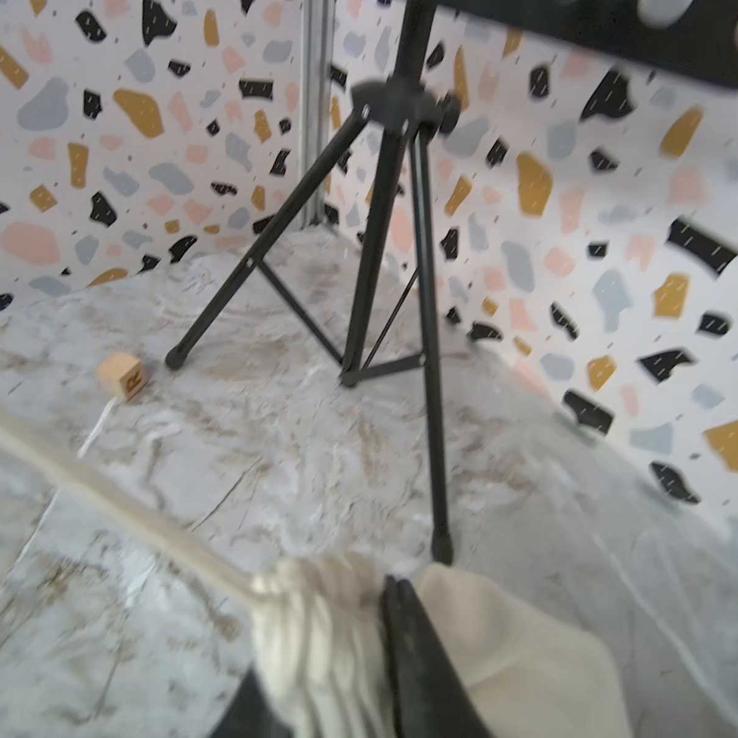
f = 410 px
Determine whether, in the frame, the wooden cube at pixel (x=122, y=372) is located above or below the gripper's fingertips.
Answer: Above.
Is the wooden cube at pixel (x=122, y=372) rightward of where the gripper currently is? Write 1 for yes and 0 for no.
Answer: 0
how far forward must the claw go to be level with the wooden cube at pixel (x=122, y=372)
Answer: Approximately 28.6cm.
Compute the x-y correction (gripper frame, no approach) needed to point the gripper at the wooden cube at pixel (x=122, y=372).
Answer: Left: 22.3cm, then down: 9.3cm.
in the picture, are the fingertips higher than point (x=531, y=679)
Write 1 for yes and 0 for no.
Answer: 1.
